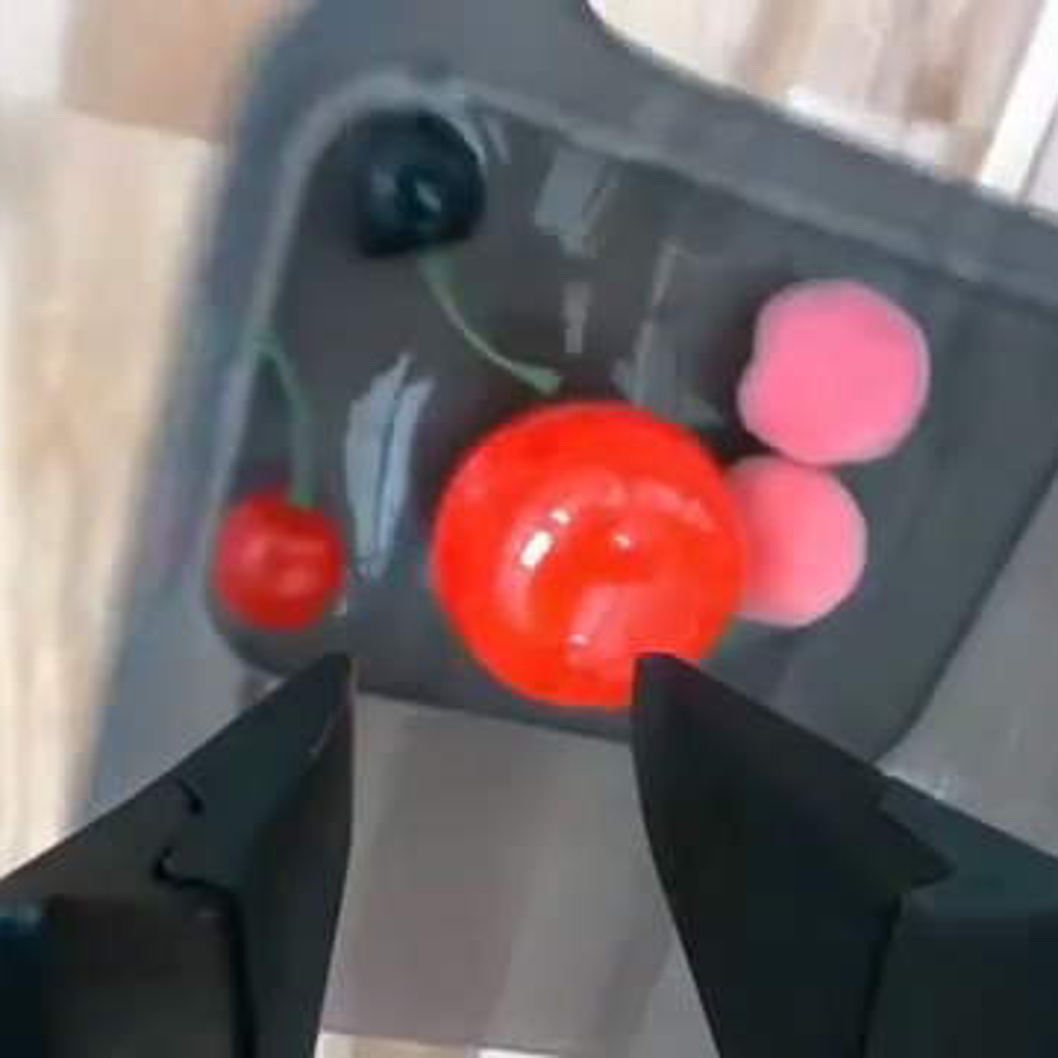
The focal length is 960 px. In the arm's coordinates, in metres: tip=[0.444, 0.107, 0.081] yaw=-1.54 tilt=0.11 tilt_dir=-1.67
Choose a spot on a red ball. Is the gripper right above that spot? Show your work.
Red ball: at (589, 545)
Going straight down, the gripper lands at: (442, 515)
Offset right in the picture ~ 0.022 m
Offset up in the picture ~ -0.001 m
Picture right, in the arm's axes = (cos(yaw), sin(yaw)) = (cos(-1.54), sin(-1.54)) = (0.031, -1.000)
Picture up, in the arm's axes = (-sin(yaw), cos(yaw)) = (1.000, 0.031)
Move = offset right * picture right + offset up * picture up = 0.022 * (0.031, -1.000) + (-0.001) * (1.000, 0.031) = (0.000, -0.022) m
Goal = tip + move = (0.444, 0.107) + (0.000, -0.022) = (0.444, 0.085) m
Length of the move = sqrt(0.000**2 + (-0.022)**2) = 0.022 m
Lined up (within 0.02 m)? 0.022 >= 0.02, so no
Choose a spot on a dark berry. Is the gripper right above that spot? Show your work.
Dark berry: at (421, 174)
Going straight down, the gripper lands at: (442, 515)
Offset right in the picture ~ -0.003 m
Offset up in the picture ~ 0.057 m
Picture right, in the arm's axes = (cos(yaw), sin(yaw)) = (cos(-1.54), sin(-1.54)) = (0.031, -1.000)
Picture up, in the arm's axes = (-sin(yaw), cos(yaw)) = (1.000, 0.031)
Move = offset right * picture right + offset up * picture up = -0.003 * (0.031, -1.000) + 0.057 * (1.000, 0.031) = (0.057, 0.005) m
Goal = tip + move = (0.444, 0.107) + (0.057, 0.005) = (0.501, 0.112) m
Length of the move = sqrt(0.057**2 + 0.005**2) = 0.057 m
Lined up (within 0.02 m)? 0.057 >= 0.02, so no
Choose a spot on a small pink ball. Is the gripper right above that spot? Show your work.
Small pink ball: at (806, 527)
Going straight down, the gripper lands at: (442, 515)
Offset right in the picture ~ 0.068 m
Offset up in the picture ~ -0.005 m
Picture right, in the arm's axes = (cos(yaw), sin(yaw)) = (cos(-1.54), sin(-1.54)) = (0.031, -1.000)
Picture up, in the arm's axes = (-sin(yaw), cos(yaw)) = (1.000, 0.031)
Move = offset right * picture right + offset up * picture up = 0.068 * (0.031, -1.000) + (-0.005) * (1.000, 0.031) = (-0.003, -0.068) m
Goal = tip + move = (0.444, 0.107) + (-0.003, -0.068) = (0.441, 0.039) m
Length of the move = sqrt((-0.003)**2 + (-0.068)**2) = 0.068 m
Lined up (within 0.02 m)? 0.068 >= 0.02, so no
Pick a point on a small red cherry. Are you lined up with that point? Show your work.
Small red cherry: at (277, 542)
Going straight down, the gripper lands at: (442, 515)
Offset right in the picture ~ -0.030 m
Offset up in the picture ~ -0.005 m
Picture right, in the arm's axes = (cos(yaw), sin(yaw)) = (cos(-1.54), sin(-1.54)) = (0.031, -1.000)
Picture up, in the arm's axes = (-sin(yaw), cos(yaw)) = (1.000, 0.031)
Move = offset right * picture right + offset up * picture up = -0.030 * (0.031, -1.000) + (-0.005) * (1.000, 0.031) = (-0.006, 0.030) m
Goal = tip + move = (0.444, 0.107) + (-0.006, 0.030) = (0.438, 0.137) m
Length of the move = sqrt((-0.006)**2 + 0.030**2) = 0.031 m
Lined up (within 0.02 m)? 0.031 >= 0.02, so no
